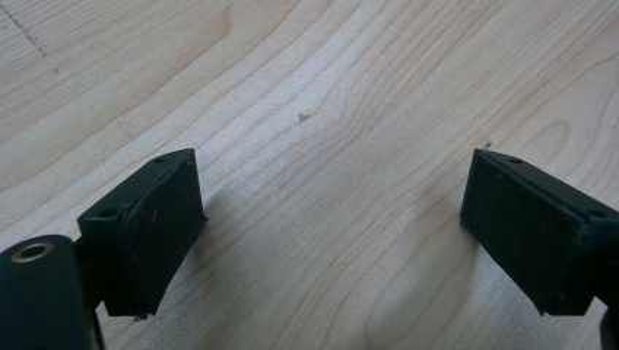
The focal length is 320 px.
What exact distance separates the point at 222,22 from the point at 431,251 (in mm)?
125

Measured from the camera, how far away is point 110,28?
13.7 centimetres

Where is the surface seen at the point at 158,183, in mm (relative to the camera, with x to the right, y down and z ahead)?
(-35, 2, 72)

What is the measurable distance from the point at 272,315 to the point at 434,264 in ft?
0.170

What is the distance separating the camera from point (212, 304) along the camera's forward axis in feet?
0.307

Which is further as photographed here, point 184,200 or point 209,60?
point 209,60

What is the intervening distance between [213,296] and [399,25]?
0.427ft

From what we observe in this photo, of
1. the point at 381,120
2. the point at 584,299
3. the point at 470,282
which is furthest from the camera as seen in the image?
the point at 381,120

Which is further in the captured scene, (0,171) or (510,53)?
(510,53)

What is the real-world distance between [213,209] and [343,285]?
0.048 metres

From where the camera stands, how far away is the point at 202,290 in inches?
3.74

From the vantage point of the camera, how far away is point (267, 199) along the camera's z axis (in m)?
0.106

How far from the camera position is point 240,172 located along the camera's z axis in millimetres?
110

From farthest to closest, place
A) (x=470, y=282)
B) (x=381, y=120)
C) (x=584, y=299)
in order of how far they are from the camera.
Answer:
(x=381, y=120)
(x=470, y=282)
(x=584, y=299)

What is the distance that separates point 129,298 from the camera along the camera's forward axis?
0.214 ft

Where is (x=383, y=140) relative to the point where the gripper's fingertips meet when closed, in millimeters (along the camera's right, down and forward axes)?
(17, -14, 3)

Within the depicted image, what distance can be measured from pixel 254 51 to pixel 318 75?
0.096 feet

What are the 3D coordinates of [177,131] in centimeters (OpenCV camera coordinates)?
(-4.9, -1.6, 11.6)

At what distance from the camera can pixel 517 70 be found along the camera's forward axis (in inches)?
5.06

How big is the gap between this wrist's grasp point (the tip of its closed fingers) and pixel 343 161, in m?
0.007

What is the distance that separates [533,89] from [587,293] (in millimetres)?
89

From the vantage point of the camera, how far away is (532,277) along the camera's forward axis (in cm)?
7.2

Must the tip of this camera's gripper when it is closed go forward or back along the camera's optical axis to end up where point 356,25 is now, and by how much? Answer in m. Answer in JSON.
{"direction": "forward", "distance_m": 0.026}

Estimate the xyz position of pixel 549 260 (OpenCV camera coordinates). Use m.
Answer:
(0.051, 0.018, 0.067)

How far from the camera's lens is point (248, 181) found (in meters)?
0.108

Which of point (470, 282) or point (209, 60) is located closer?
point (470, 282)

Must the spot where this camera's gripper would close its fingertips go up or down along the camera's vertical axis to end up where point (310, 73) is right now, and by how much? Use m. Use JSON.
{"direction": "up", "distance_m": 0.043}
